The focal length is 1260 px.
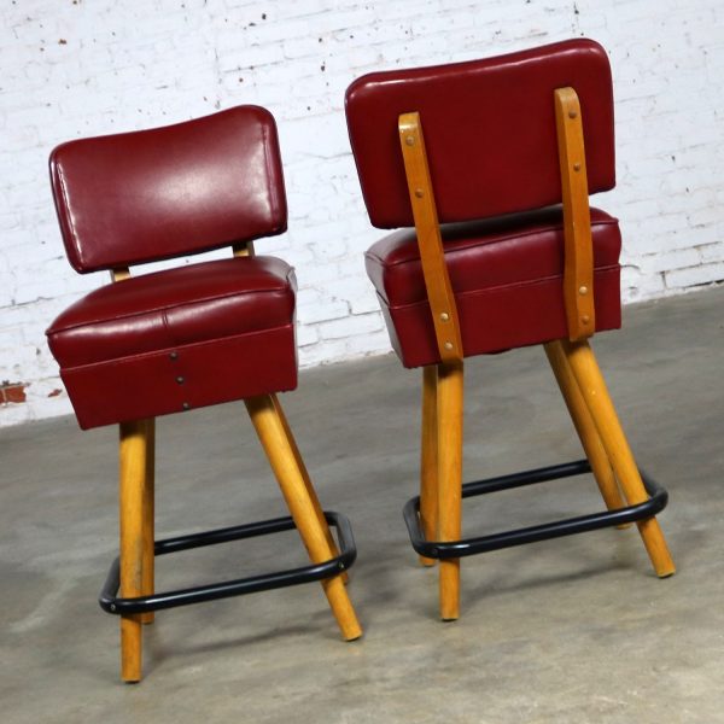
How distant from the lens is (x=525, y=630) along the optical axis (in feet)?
6.99

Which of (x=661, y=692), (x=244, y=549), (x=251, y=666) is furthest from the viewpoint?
(x=244, y=549)

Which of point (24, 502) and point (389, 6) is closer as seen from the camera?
point (24, 502)

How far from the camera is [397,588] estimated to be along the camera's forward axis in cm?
245

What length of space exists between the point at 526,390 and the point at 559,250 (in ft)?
6.15

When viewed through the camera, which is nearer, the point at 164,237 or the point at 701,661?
the point at 701,661

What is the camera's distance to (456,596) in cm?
223

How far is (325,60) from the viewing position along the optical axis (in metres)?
4.89

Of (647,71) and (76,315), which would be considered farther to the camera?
(647,71)

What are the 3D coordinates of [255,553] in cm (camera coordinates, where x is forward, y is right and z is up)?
(285, -24, -43)

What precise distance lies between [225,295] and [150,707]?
70 centimetres

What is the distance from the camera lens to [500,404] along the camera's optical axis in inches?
152

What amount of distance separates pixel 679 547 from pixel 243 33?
315 centimetres

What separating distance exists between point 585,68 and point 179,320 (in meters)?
0.78

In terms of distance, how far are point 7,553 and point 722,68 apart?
3.37 meters

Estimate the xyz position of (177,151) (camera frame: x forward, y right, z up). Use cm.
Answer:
(251, -37, 42)

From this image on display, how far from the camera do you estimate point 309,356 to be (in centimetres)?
504

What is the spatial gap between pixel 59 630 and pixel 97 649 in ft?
0.57

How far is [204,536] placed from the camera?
2.54 metres

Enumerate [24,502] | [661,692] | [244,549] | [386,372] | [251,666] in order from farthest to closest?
1. [386,372]
2. [24,502]
3. [244,549]
4. [251,666]
5. [661,692]

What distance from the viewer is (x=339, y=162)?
496 cm

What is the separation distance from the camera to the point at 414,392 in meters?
4.25

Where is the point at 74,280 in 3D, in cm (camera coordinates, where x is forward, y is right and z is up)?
(496, -113, 32)
